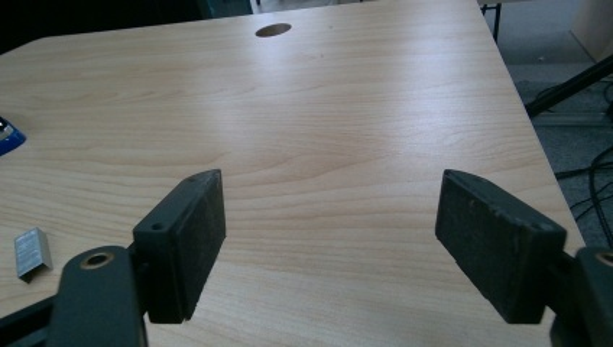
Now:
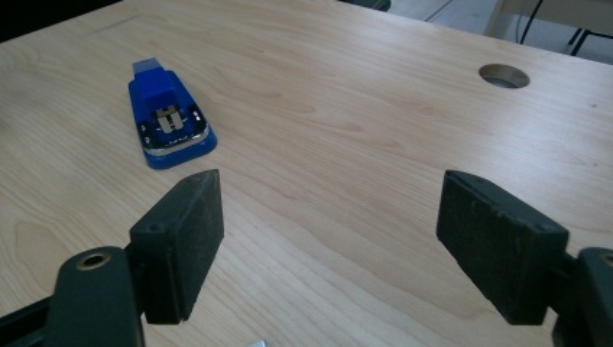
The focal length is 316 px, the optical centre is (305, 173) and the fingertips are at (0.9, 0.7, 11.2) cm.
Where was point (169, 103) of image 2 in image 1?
out of view
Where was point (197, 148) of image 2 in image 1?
[3, 144]
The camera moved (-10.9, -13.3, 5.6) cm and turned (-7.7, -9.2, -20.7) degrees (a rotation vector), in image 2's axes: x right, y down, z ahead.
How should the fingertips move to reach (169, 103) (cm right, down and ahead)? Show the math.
In image 1: out of view, so can't triangulate
Depth ~ 24.0 cm
Right of the camera = (x - centre x) * depth / focal length = (169 - 305) * 24.0 / 316 = -10.3 cm
Down from the camera = (y - centre y) * depth / focal length = (103 - 173) * 24.0 / 316 = -5.3 cm
Offset = (right, down, depth) - fingertips = (-10.3, -5.3, 24.0) - (0.9, 0.7, 11.2) = (-11.2, -6.0, 12.8) cm
Between the fingers? no
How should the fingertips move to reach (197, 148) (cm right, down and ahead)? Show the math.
In image 1: (3, 144)
Lens distortion: small
With the camera's turn undone = (3, 144) rotated by (7.7, 9.2, 20.7) degrees = (110, 19)
Parallax in y = 19 - 148 = -129 px
Pixels from centre = 19 - 173 = -154 px
Depth = (focal length * move down - pixels from centre * move ahead) / parallax = (316 * (-13.3) - (-154) * 5.6) / (-129) = (-4202.8 - (-862.4)) / (-129) = -3340.4 / (-129) = 25.9 cm
Right of the camera = (x - centre x) * depth / focal length = (197 - 305) * 25.9 / 316 = -8.9 cm
Down from the camera = (y - centre y) * depth / focal length = (148 - 173) * 25.9 / 316 = -2.0 cm
Offset = (right, down, depth) - fingertips = (-8.9, -2.0, 25.9) - (0.9, 0.7, 11.2) = (-9.8, -2.7, 14.7) cm
Between the fingers? no
